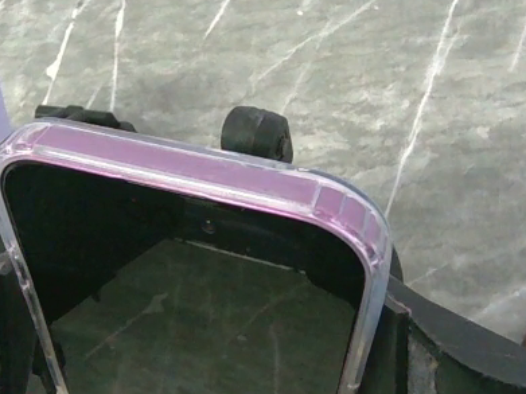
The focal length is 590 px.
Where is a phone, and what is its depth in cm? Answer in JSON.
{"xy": [201, 257], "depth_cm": 10.6}
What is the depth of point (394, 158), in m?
0.33
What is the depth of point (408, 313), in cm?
9.9
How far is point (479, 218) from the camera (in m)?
0.30
